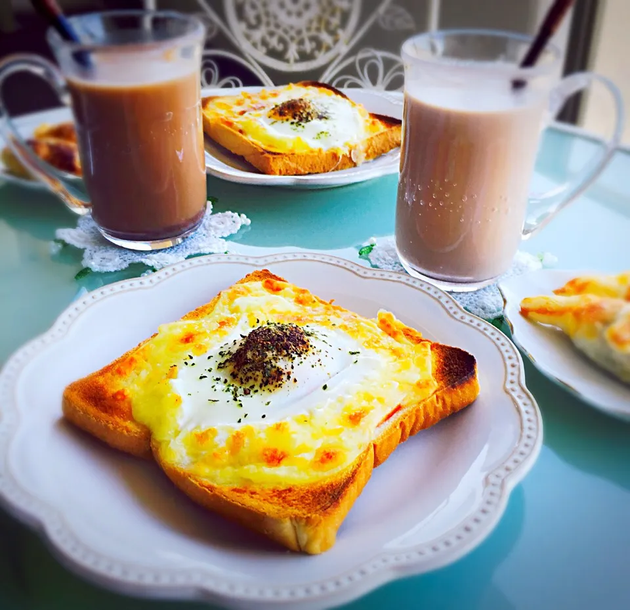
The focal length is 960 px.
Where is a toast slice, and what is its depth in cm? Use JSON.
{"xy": [282, 493], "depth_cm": 34.9}
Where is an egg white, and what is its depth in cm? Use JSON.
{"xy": [283, 401], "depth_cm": 37.2}
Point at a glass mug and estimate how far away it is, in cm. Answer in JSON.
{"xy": [478, 152], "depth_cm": 42.1}
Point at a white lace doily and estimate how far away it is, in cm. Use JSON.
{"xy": [157, 258], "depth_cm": 48.9}
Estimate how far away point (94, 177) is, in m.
0.466
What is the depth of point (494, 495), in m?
0.332
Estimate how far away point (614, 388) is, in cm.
38.4
